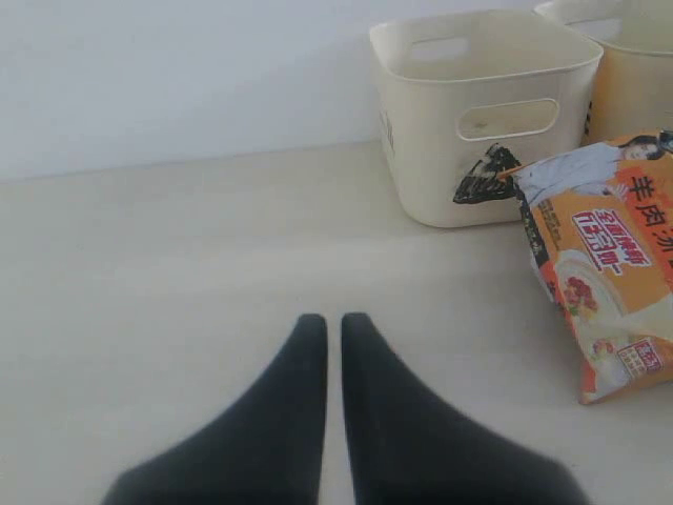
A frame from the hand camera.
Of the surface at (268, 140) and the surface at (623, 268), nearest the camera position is the surface at (623, 268).
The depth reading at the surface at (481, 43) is 61.4 cm.
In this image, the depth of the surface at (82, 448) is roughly 32.7 cm.
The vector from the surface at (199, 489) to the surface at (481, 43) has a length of 64.0 cm.
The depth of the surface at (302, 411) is 7.2 cm.
